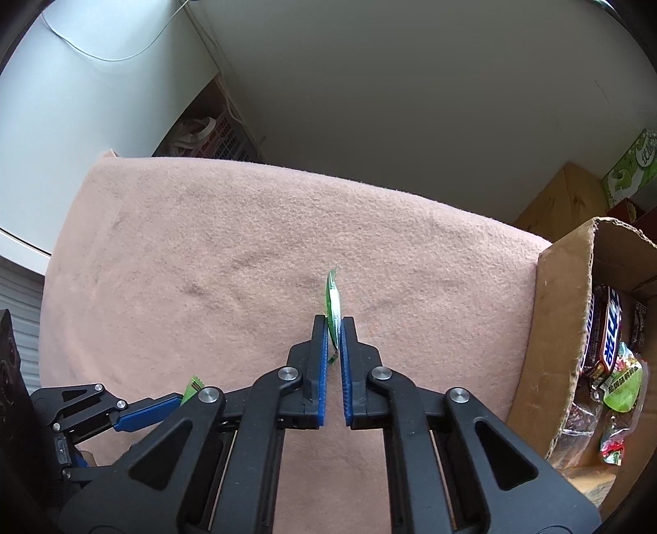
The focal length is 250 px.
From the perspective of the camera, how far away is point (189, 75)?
0.447m

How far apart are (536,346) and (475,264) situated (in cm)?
6.3

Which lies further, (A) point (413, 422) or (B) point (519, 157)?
(B) point (519, 157)

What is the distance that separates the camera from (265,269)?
0.158 meters

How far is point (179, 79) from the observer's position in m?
0.425

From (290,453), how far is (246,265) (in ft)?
0.410

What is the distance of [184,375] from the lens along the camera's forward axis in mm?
146

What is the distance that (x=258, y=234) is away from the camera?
166 millimetres

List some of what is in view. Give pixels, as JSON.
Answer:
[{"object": "open cardboard box", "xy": [550, 329]}]

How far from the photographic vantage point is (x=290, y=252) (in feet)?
0.520

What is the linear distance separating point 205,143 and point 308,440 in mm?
769

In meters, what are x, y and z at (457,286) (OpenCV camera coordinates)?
(0.074, 0.015, 0.133)

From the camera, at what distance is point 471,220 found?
0.144 metres

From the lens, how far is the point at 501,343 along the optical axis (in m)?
0.118

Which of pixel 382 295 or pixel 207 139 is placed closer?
pixel 382 295

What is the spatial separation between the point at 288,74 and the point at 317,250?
58.2 cm

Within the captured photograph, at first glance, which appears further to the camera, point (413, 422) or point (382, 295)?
point (382, 295)

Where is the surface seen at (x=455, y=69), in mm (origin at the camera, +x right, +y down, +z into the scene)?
(253, -383, 355)
